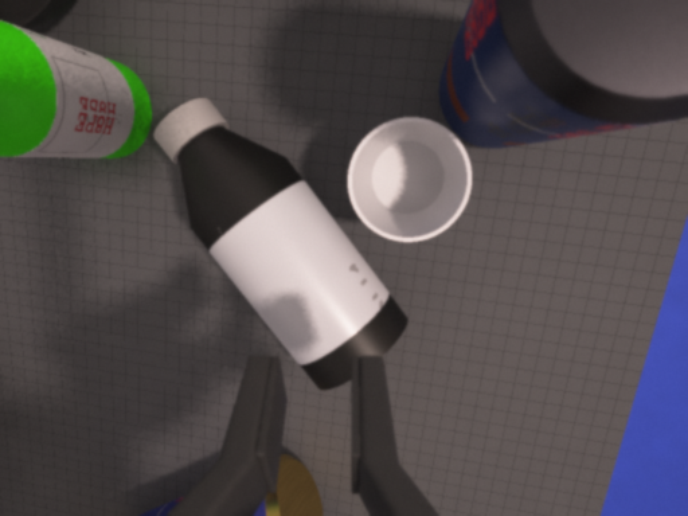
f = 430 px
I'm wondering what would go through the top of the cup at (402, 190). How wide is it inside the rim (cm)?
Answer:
4
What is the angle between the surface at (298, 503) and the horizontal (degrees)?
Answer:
90
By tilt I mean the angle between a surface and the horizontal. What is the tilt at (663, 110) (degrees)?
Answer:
45
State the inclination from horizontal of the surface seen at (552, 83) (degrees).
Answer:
45
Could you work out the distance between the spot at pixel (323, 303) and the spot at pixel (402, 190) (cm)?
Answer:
7
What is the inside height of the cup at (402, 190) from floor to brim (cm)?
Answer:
4
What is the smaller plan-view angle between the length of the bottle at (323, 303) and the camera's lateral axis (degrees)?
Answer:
52
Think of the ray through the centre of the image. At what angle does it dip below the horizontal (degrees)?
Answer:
75
